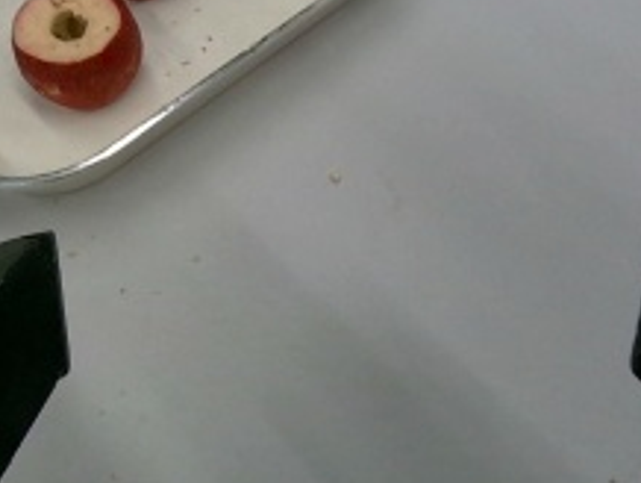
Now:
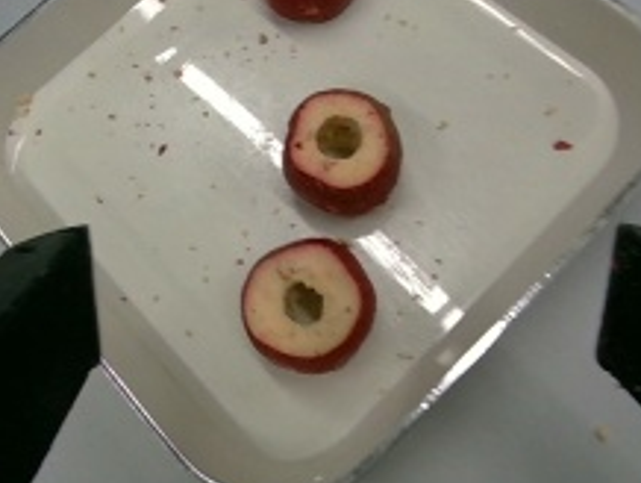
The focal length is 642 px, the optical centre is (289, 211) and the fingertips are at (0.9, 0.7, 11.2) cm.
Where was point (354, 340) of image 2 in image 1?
[112, 58]
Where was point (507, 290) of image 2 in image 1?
[263, 40]
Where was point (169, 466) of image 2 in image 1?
out of view
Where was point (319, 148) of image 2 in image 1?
out of view
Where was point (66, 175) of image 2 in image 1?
out of view
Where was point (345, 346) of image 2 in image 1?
[102, 59]
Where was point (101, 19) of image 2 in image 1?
out of view
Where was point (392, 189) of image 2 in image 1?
out of view
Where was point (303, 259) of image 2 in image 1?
out of view
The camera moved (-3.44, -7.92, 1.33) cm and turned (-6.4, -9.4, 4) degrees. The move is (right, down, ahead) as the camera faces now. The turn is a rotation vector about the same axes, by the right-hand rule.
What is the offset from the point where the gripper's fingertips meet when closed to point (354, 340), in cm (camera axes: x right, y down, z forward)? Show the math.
In image 1: (112, 58)
Lens distortion: small
Corrected for the turn = (112, 58) rotated by (6.4, 9.4, -4) degrees = (205, -5)
Shift in y = -5 - 340 = -345 px
Pixels from centre = -5 - 211 = -216 px
Depth = (focal length * move down - pixels from centre * move ahead) / shift = (642 * (-7.92) - (-216) * 1.33) / (-345) = (-5084.64 - (-287.28)) / (-345) = -4797.36 / (-345) = 13.9 cm
Right of the camera = (x - centre x) * depth / focal length = (354 - 289) * 13.9 / 642 = 1.4 cm
Down from the camera = (y - centre y) * depth / focal length = (340 - 211) * 13.9 / 642 = 2.8 cm
Offset = (right, down, depth) - fingertips = (1.4, 2.8, 13.9) - (0.9, 0.7, 11.2) = (0.5, 2.1, 2.7) cm
Would closing now pinch that exact spot? no
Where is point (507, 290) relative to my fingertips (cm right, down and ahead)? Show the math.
In image 1: (263, 40)
Lens distortion: small
Corrected for the turn = (263, 40) rotated by (6.4, 9.4, -4) degrees = (355, -42)
Shift in y = -42 - 290 = -332 px
Pixels from centre = -42 - 211 = -253 px
Depth = (focal length * move down - pixels from centre * move ahead) / shift = (642 * (-7.92) - (-253) * 1.33) / (-332) = (-5084.64 - (-336.49)) / (-332) = -4748.15 / (-332) = 14.3 cm
Right of the camera = (x - centre x) * depth / focal length = (507 - 289) * 14.3 / 642 = 4.9 cm
Down from the camera = (y - centre y) * depth / focal length = (290 - 211) * 14.3 / 642 = 1.8 cm
Offset = (right, down, depth) - fingertips = (4.9, 1.8, 14.3) - (0.9, 0.7, 11.2) = (4.0, 1.1, 3.1) cm
Would closing now pinch that exact spot? no
